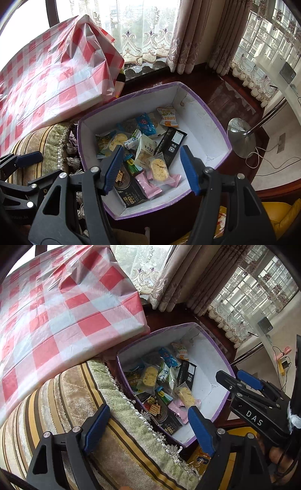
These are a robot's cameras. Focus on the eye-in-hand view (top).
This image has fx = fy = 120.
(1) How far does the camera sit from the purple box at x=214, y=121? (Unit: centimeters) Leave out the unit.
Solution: 27
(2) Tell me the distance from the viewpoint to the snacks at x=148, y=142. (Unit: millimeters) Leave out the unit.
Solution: 301
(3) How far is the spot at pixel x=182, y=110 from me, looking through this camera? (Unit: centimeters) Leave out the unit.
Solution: 37
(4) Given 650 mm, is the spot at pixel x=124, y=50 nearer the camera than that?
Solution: no
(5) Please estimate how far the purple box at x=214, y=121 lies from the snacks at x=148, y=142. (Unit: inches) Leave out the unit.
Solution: 7
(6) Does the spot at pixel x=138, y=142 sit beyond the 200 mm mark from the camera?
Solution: yes
